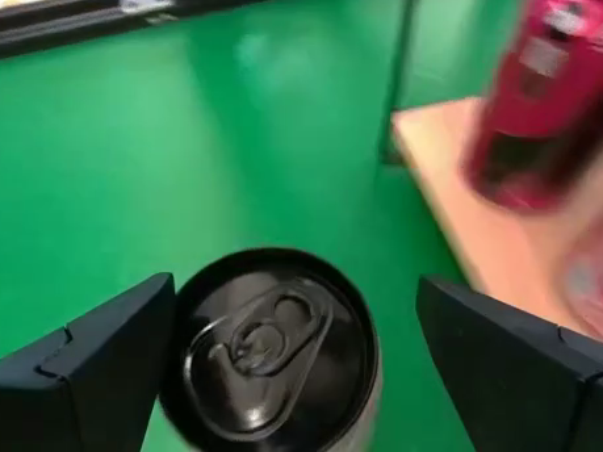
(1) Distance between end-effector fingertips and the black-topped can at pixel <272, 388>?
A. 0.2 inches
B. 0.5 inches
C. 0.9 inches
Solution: C.
